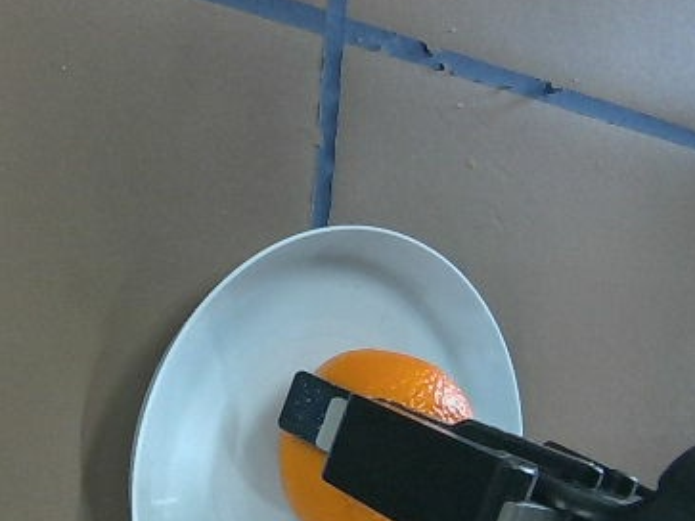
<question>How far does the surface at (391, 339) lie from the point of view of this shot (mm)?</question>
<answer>The surface at (391, 339) lies at roughly 372 millimetres from the camera.</answer>
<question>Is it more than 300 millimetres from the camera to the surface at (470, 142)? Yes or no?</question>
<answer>Yes</answer>
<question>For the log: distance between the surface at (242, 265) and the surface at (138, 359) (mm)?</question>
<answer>In the real scene, the surface at (242, 265) and the surface at (138, 359) are separated by 49 millimetres, point to point.</answer>
